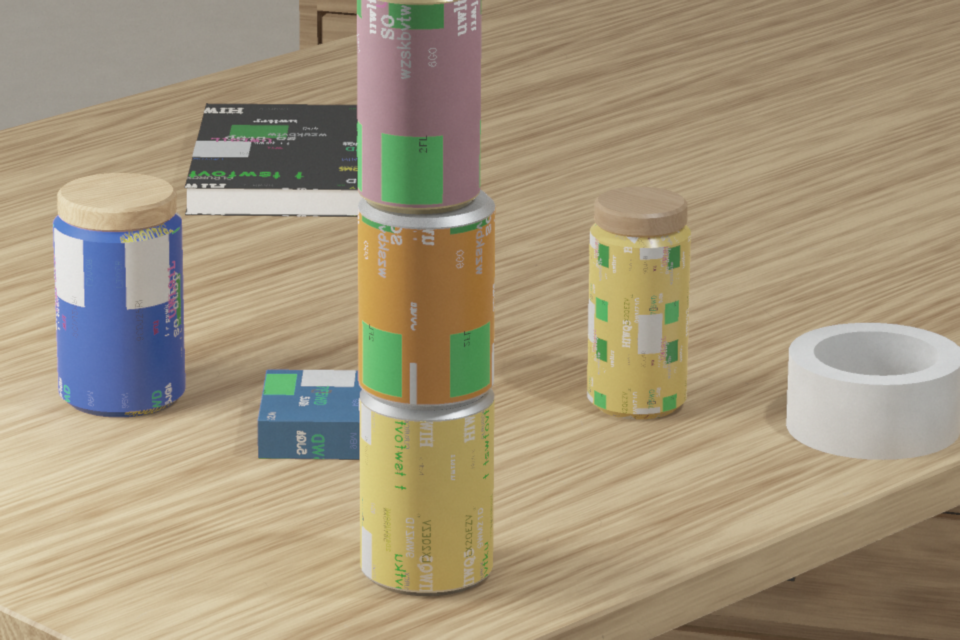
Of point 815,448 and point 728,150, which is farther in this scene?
point 728,150

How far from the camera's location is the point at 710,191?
2.90m

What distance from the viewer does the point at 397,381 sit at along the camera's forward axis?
2199 millimetres

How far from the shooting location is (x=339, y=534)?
7.623 ft

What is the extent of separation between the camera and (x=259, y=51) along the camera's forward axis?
251.58 inches

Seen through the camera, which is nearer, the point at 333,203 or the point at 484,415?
the point at 484,415

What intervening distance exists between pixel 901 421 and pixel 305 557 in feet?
1.25

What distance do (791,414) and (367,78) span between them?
438 mm

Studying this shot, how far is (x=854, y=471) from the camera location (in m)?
2.42

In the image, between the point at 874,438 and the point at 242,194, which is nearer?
the point at 874,438

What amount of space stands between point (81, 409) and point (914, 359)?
511 mm

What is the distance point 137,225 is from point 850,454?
449 mm

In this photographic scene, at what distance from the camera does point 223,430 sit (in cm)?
247.1

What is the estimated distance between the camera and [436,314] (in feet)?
7.16

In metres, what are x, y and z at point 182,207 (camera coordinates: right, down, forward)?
(-0.209, -0.079, 2.864)

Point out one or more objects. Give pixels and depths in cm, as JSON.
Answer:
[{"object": "box", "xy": [310, 415], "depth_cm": 242.7}, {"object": "can", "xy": [426, 305], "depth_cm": 218.0}]

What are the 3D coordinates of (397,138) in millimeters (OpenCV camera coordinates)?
(-44, -96, 2156)

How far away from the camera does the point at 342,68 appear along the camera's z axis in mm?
3182
